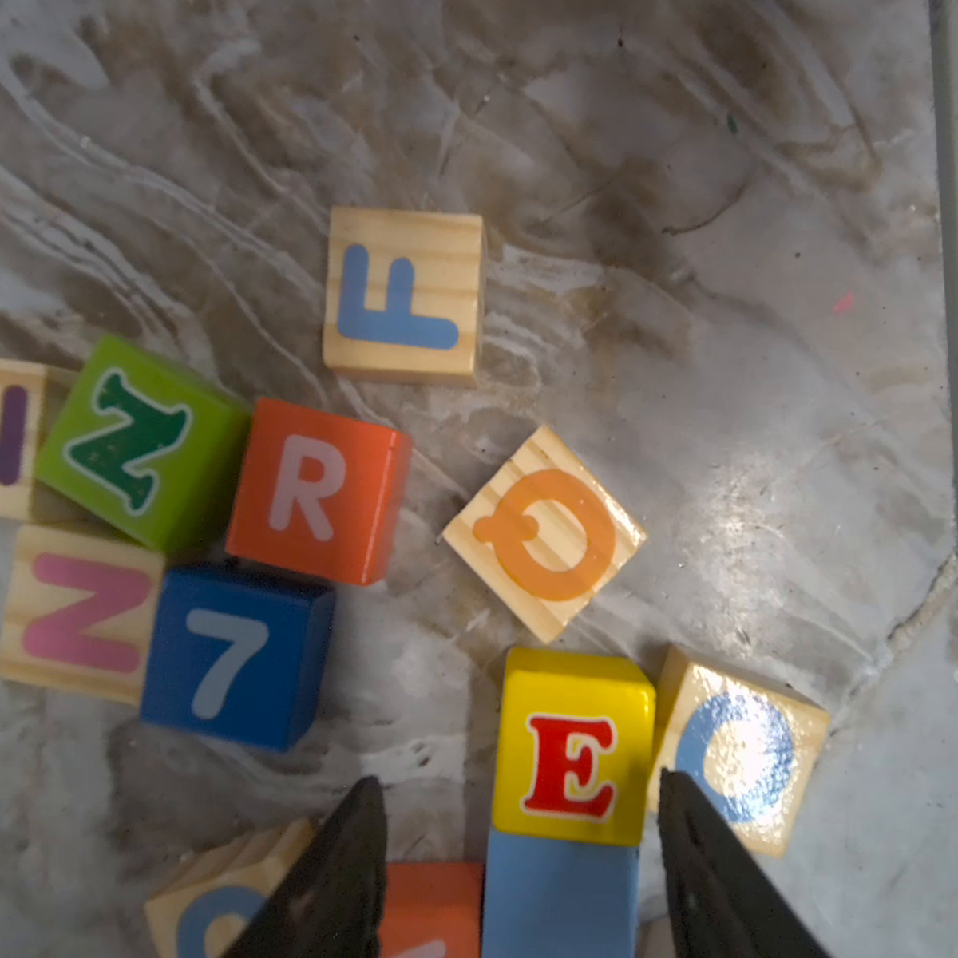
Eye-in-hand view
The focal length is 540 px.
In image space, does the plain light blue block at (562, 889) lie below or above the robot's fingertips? Below.
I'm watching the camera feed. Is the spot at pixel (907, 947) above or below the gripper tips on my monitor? Below.
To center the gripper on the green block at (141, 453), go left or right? Left.
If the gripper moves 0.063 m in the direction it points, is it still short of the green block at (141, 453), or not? No.
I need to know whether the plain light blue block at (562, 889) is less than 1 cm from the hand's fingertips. No.
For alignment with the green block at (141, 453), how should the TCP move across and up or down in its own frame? Left: 0.073 m, then up: 0.050 m.
